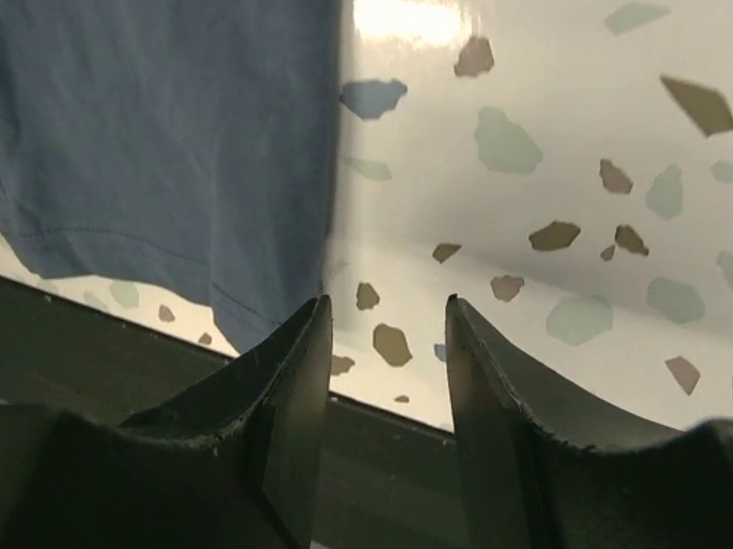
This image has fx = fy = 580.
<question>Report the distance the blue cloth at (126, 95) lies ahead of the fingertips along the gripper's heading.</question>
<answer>Only counting the approach direction, the blue cloth at (126, 95) is forward of the fingertip plane by 0.072 metres.</answer>
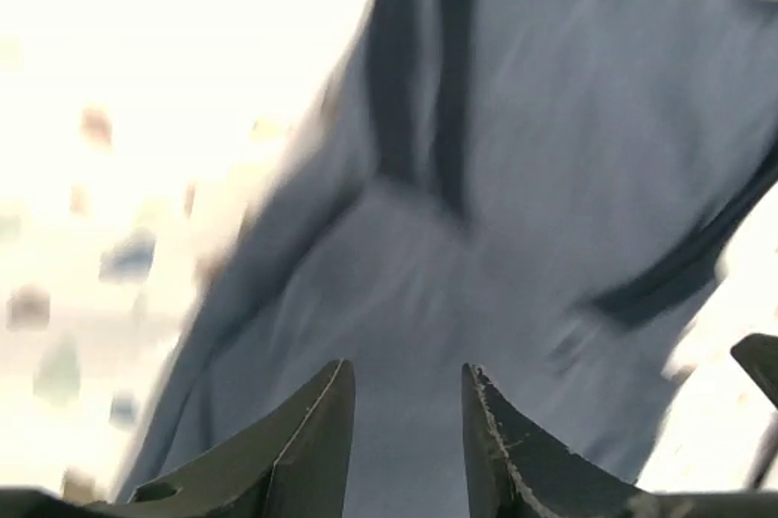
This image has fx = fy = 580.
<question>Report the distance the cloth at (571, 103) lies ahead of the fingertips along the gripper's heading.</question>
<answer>Only counting the approach direction, the cloth at (571, 103) is forward of the fingertip plane by 0.153 metres.</answer>
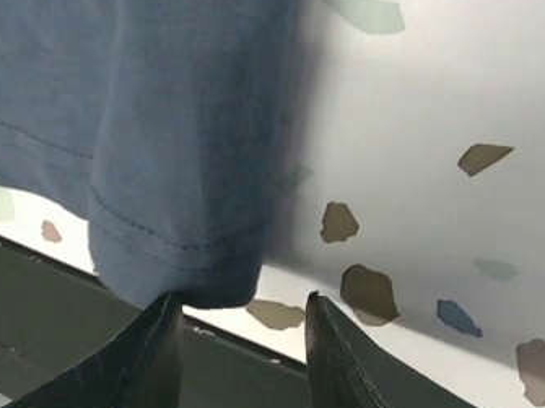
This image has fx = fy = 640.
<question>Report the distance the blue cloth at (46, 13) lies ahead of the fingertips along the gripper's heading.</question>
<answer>Only counting the approach direction, the blue cloth at (46, 13) is forward of the fingertip plane by 0.044 metres.</answer>
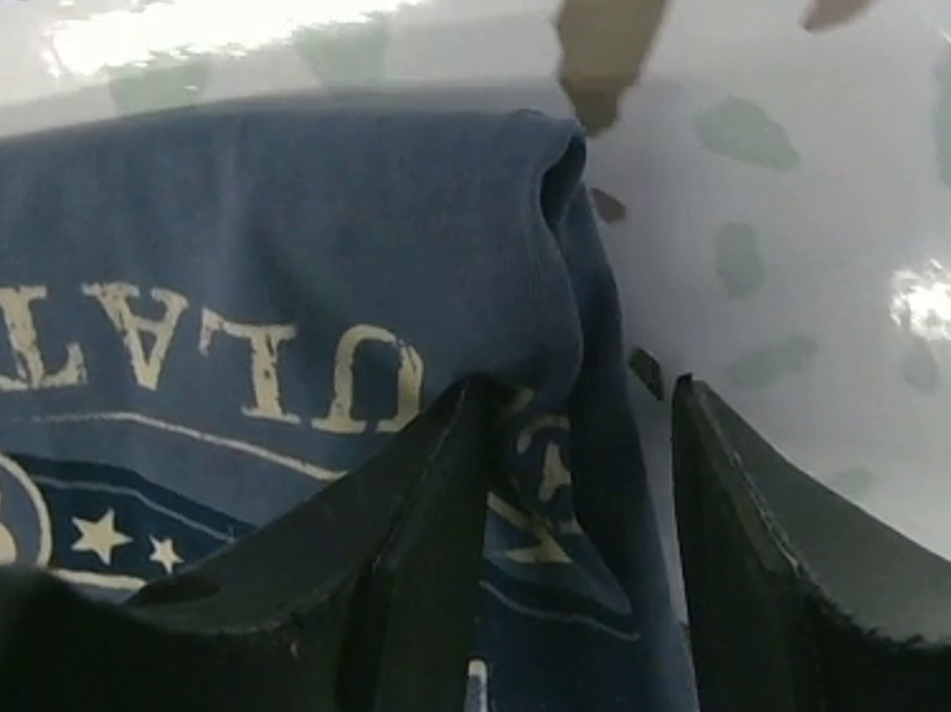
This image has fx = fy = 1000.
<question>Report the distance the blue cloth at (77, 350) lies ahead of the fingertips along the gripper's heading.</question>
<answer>Only counting the approach direction, the blue cloth at (77, 350) is forward of the fingertip plane by 0.007 metres.</answer>
